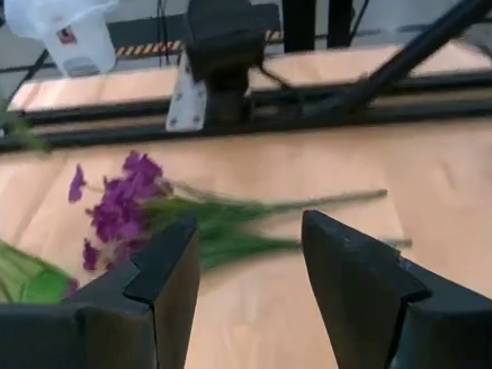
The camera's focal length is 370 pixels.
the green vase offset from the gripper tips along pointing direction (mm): 166
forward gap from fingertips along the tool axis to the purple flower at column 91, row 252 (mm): 232
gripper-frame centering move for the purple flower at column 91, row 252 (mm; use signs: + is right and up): [-143, -156]
